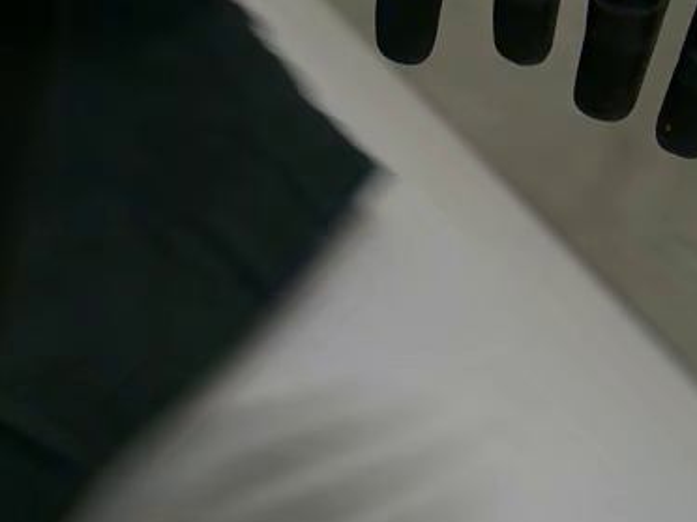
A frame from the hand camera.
- Give me the range from the camera to the surface at (656, 296). Use cm. No need to be exact.
- roughly 67 cm
- what is distance of the surface at (461, 504) to the camera
Use cm. No need to be exact.
- roughly 32 cm
- nearer the camera? the surface at (488, 126) or the surface at (370, 496)
- the surface at (370, 496)
